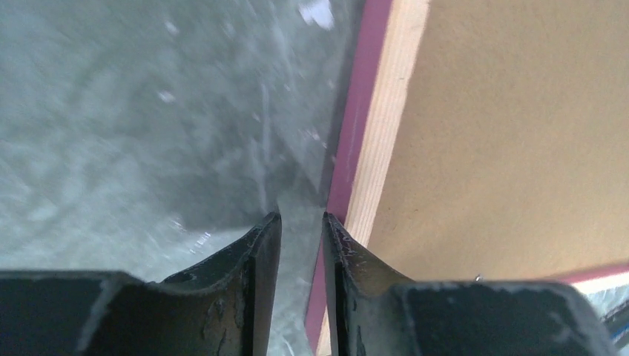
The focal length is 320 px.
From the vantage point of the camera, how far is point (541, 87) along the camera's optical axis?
17.2 cm

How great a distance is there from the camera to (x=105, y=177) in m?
0.117

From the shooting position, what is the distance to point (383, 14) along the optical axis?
12.0 cm

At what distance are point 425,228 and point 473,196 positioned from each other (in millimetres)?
36

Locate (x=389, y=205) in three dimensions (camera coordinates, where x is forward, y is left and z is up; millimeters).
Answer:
(171, -40, -14)

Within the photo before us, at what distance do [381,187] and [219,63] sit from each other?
0.089 metres

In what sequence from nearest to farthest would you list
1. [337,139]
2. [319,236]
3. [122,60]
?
[122,60], [337,139], [319,236]

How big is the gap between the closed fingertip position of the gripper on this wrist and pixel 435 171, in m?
0.079

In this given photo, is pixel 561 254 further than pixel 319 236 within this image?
Yes

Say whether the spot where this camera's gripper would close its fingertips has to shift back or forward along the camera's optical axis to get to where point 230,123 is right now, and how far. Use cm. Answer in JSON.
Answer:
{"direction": "back", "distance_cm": 2.5}

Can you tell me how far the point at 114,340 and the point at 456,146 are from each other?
17.1 cm

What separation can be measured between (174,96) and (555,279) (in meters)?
0.319

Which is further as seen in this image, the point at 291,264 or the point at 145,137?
the point at 291,264

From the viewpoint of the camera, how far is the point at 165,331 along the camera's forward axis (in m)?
0.043

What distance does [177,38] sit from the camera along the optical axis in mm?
106

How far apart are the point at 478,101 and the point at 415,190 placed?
5.5 centimetres

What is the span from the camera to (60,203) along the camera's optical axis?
0.116m

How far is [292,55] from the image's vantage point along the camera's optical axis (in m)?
0.122

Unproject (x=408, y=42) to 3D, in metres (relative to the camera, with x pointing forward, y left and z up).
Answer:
(0.126, -0.038, 0.055)

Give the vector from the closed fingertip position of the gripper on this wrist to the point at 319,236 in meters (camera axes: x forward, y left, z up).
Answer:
(0.017, -0.009, -0.012)

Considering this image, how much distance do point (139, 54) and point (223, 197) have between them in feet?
0.203

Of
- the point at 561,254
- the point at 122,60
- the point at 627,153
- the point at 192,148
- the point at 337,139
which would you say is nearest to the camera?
the point at 122,60

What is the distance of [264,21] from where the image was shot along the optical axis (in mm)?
113

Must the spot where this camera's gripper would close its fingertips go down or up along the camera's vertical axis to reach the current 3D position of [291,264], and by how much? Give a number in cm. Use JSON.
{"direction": "down", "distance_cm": 2.7}

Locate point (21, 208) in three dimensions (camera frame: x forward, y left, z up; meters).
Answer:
(0.112, 0.103, -0.010)

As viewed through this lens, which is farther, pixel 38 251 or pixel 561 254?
pixel 561 254

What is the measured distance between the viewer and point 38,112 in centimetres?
10.2
